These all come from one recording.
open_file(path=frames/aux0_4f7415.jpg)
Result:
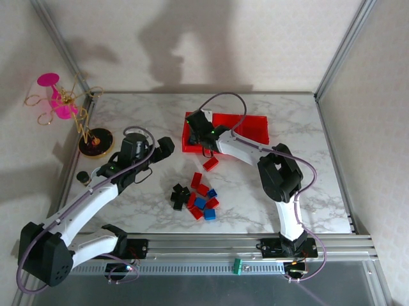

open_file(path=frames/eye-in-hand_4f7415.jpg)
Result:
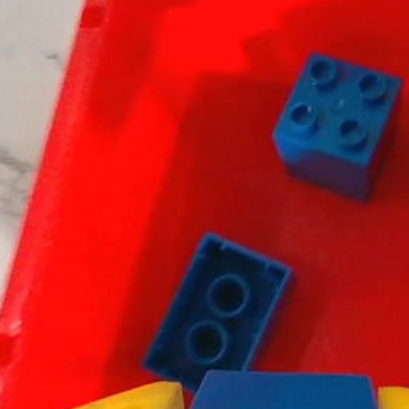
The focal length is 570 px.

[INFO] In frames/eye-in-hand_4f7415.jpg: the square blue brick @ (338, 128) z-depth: 17.3 cm
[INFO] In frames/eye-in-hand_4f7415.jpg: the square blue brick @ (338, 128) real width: 3.2 cm
